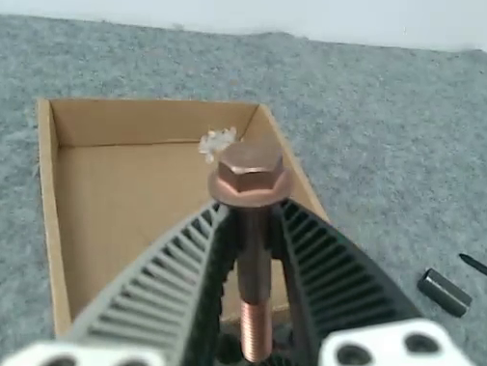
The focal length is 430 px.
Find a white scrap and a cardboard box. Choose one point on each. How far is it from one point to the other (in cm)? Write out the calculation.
White scrap: at (215, 141), depth: about 33.1 cm
Cardboard box: at (124, 172), depth: about 29.5 cm
Difference across the image: about 5.9 cm
Depth difference = 33.1 - 29.5 = 3.6 cm
Distance = sqrt(difference across the image^2 + depth difference^2) = sqrt(5.9^2 + 3.6^2) = 6.9 cm
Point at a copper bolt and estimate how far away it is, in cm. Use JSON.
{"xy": [251, 180], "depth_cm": 10.5}
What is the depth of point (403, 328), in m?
0.076
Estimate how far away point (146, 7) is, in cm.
41.9
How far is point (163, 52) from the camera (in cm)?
41.0
